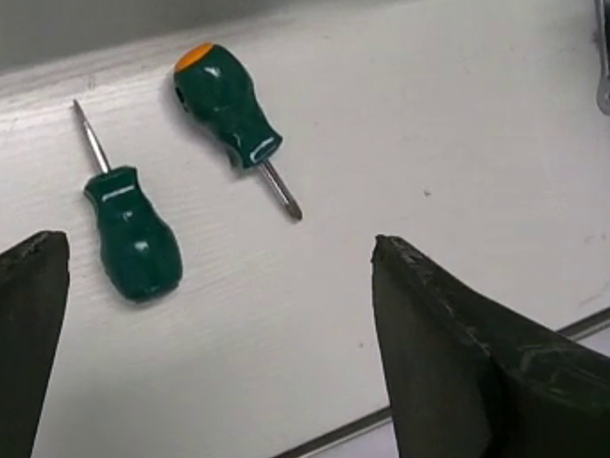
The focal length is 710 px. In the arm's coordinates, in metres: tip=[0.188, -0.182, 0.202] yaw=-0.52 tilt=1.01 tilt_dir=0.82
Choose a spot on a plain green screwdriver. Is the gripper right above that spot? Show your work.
Plain green screwdriver: pixel (129, 240)
Spot straight below the gripper: (99, 238)
Error right in the image ≈ 0.012 m
Error up in the image ≈ -0.001 m
Image right, in the arm's axes = (cos(yaw), sin(yaw)) = (cos(-0.52), sin(-0.52)) = (0.868, -0.497)
Image up, in the arm's axes = (-sin(yaw), cos(yaw)) = (0.497, 0.868)
Move = error right × image right + error up × image up = 0.012 × (0.868, -0.497) + (-0.001) × (0.497, 0.868) = (0.010, -0.007) m
New position = tip + move = (0.188, -0.182) + (0.010, -0.007) = (0.198, -0.189) m
Distance to move = √(0.010² + (-0.007)²) = 0.012 m
Lined up (within 0.02 m)? 0.012 < 0.02, so yes
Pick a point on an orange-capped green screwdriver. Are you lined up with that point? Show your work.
Orange-capped green screwdriver: pixel (226, 104)
Spot straight below the gripper: (99, 238)
Error right in the image ≈ 0.054 m
Error up in the image ≈ 0.061 m
Image right, in the arm's axes = (cos(yaw), sin(yaw)) = (cos(-0.52), sin(-0.52)) = (0.868, -0.497)
Image up, in the arm's axes = (-sin(yaw), cos(yaw)) = (0.497, 0.868)
Move = error right × image right + error up × image up = 0.054 × (0.868, -0.497) + 0.061 × (0.497, 0.868) = (0.077, 0.026) m
New position = tip + move = (0.188, -0.182) + (0.077, 0.026) = (0.265, -0.156) m
Distance to move = √(0.077² + 0.026²) = 0.081 m
Lined up (within 0.02 m)? 0.081 ≥ 0.02, so no
